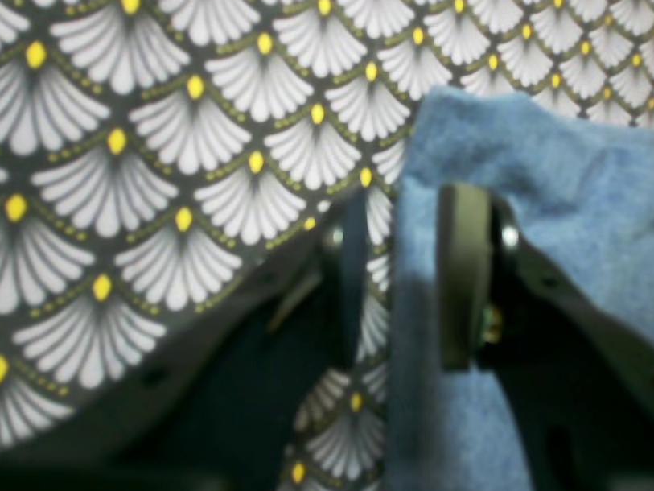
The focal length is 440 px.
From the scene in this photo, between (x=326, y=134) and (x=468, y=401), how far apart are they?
10.3 cm

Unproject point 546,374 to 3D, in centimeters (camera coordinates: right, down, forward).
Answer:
(4.1, 2.4, 7.5)

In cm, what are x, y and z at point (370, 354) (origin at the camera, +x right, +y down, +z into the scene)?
(1.6, 3.8, 15.3)

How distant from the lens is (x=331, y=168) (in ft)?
0.498

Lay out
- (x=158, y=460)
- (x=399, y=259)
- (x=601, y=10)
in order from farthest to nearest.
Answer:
(x=601, y=10) → (x=399, y=259) → (x=158, y=460)

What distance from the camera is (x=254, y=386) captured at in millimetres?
81

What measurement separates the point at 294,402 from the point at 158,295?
0.184ft

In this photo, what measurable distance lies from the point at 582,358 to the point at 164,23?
0.463ft

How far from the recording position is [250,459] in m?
0.082

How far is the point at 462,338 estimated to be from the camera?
0.093 meters

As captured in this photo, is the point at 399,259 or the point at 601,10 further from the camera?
the point at 601,10

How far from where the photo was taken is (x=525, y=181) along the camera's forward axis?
0.153m

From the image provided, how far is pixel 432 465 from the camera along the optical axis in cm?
14.2

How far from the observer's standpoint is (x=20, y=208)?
0.410 ft

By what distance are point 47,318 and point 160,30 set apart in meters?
0.085

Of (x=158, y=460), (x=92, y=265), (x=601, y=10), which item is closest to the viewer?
(x=158, y=460)

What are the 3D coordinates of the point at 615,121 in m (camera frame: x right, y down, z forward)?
(0.148, -0.064, 0.202)

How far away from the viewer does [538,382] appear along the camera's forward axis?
0.078 m

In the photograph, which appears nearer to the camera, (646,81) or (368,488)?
(368,488)

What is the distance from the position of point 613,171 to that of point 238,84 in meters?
0.153

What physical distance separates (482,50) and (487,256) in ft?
0.410

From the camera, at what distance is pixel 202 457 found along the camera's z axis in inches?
2.63
